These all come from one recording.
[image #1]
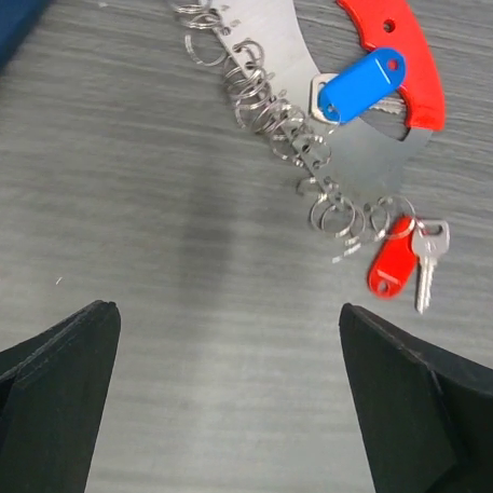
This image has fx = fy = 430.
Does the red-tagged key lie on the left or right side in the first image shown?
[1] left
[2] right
[2]

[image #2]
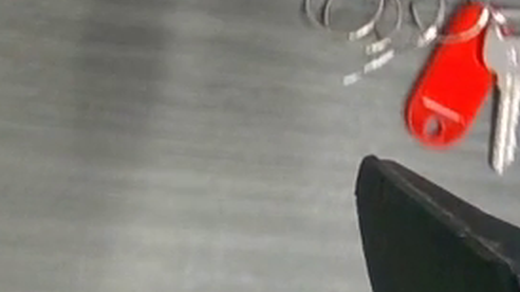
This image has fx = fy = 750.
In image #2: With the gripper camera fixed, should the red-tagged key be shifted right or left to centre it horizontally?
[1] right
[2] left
[2]

